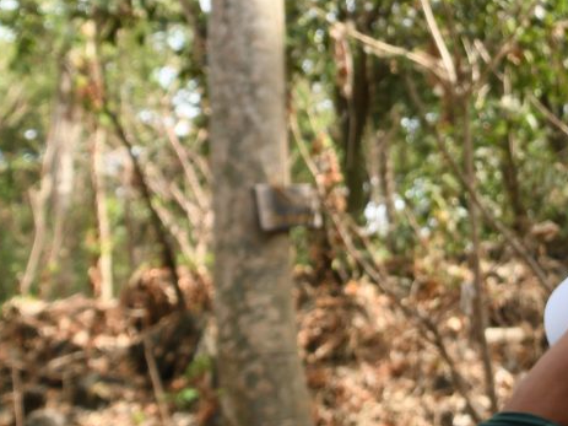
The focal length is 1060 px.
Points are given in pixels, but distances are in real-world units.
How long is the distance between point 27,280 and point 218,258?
709 centimetres

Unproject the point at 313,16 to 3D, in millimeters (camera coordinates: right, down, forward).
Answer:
(187, -1247, 6727)

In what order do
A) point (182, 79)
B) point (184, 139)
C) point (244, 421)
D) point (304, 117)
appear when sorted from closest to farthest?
point (244, 421) → point (182, 79) → point (184, 139) → point (304, 117)

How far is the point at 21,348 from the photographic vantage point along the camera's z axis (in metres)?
10.00

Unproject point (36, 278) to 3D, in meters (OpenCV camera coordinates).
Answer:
(-3.91, 1.01, 17.65)

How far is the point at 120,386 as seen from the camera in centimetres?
912

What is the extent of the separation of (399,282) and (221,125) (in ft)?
8.63

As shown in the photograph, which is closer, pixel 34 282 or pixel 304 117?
pixel 304 117

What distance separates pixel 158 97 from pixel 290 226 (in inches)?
226

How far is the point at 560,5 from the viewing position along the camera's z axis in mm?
6222

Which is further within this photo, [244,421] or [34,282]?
[34,282]

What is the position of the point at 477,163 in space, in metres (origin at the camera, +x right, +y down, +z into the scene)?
(1.47, -0.37, 7.99)

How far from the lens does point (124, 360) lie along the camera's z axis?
9.33 meters

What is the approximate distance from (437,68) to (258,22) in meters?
0.98

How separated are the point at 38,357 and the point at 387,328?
3747 millimetres

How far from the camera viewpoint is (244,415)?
14.9ft

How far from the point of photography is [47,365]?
9714 mm

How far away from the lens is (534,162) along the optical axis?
753 cm

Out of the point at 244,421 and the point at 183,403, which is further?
the point at 183,403

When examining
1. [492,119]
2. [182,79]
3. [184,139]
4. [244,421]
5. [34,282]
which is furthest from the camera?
[34,282]

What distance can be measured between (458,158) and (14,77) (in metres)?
13.6

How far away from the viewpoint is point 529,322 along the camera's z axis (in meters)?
6.75

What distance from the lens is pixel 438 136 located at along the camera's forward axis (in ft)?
18.1
